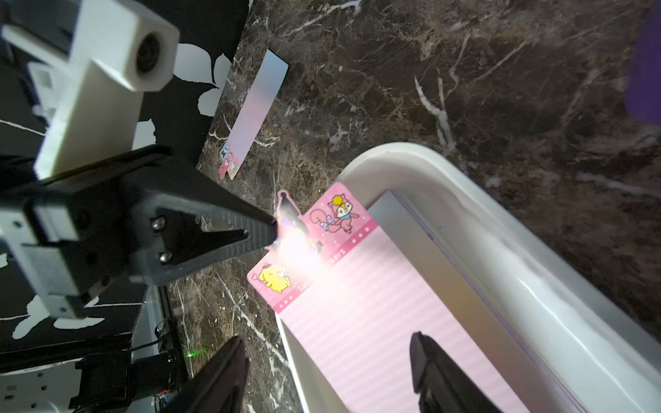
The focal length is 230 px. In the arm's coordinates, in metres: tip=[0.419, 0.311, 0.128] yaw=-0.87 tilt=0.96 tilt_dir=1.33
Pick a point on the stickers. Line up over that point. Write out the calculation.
Stickers: at (375, 322)
Spot straight below the gripper: (395, 323)
Error right in the picture ≈ -0.011 m
Error up in the picture ≈ 0.000 m
Picture right, in the arm's axes = (cos(yaw), sin(yaw)) = (cos(-0.87), sin(-0.87)) = (0.645, -0.764)
Picture up, in the arm's axes = (-sin(yaw), cos(yaw)) = (0.764, 0.645)
Move = error right × picture right + error up × picture up = -0.011 × (0.645, -0.764) + 0.000 × (0.764, 0.645) = (-0.007, 0.008) m
Goal = tip + move = (0.419, 0.311) + (-0.007, 0.008) = (0.412, 0.319) m
Length of the move = √((-0.007)² + 0.008²) = 0.011 m
Lined up before moving (within 0.02 m)? 0.011 < 0.02, so yes
